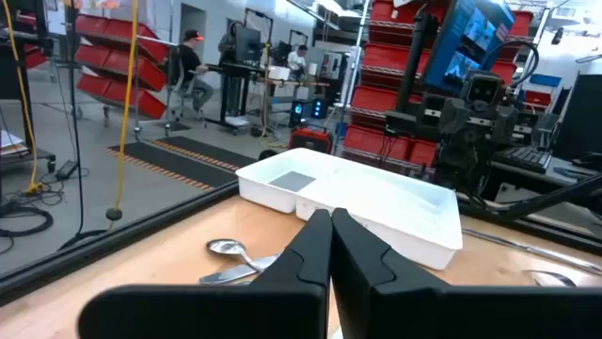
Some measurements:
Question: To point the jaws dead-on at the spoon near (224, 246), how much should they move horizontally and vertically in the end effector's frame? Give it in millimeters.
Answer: The sideways and vertical offset from the gripper's axis to the spoon near (224, 246) is 116 mm left and 174 mm down.

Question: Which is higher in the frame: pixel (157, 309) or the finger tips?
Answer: The finger tips are higher in the frame.

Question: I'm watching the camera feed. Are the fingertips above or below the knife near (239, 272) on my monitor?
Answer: In the picture, the fingertips are above the knife near (239, 272).

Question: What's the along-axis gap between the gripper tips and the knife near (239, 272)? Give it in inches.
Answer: Close to 8.0 in.

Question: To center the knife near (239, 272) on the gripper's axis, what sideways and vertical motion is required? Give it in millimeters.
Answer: It's 87 mm left and 179 mm down in the gripper's frame.

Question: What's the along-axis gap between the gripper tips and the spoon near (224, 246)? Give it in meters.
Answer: 0.250 m in the pointing direction.

